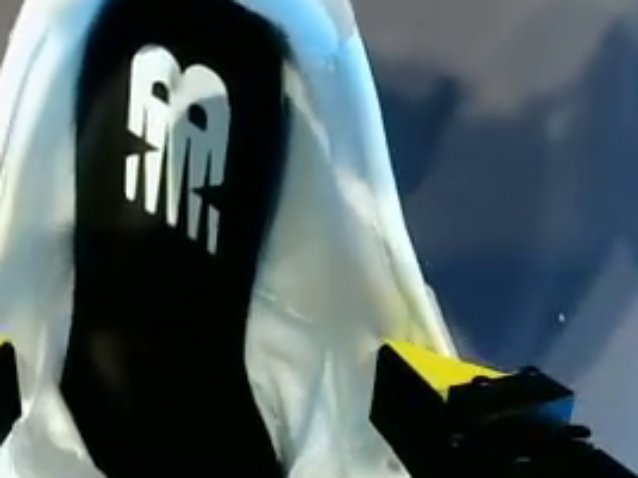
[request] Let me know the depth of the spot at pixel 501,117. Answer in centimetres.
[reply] 19.6 cm
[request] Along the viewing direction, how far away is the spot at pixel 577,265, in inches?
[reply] 8.8 in
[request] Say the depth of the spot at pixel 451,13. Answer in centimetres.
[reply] 18.1 cm
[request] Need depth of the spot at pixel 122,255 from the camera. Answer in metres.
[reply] 0.141 m
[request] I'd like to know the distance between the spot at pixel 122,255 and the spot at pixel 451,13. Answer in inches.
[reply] 6.0 in
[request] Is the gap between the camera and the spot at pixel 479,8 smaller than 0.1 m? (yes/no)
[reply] no
